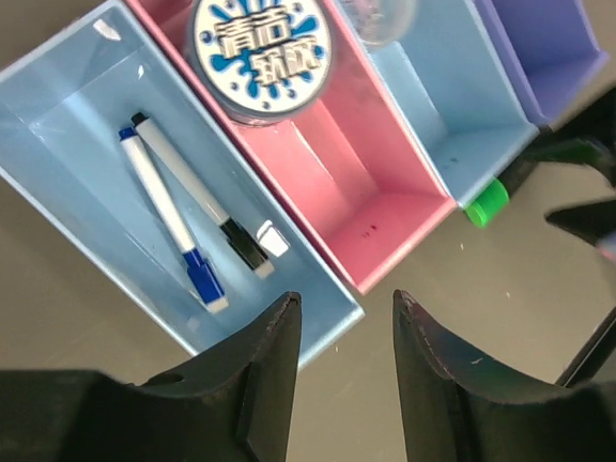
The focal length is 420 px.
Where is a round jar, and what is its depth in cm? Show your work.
Location: (256, 44)
Opposite edges: (189, 56), (330, 56)
Span in pixels = 330 - 189 = 141 px
Actual span ≈ 6.1 cm
Distance = focal length · actual span / span in pixels = 420 · 6.1 / 141 = 18.2 cm
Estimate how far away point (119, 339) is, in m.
0.238
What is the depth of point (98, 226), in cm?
20.1
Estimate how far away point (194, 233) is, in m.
0.243
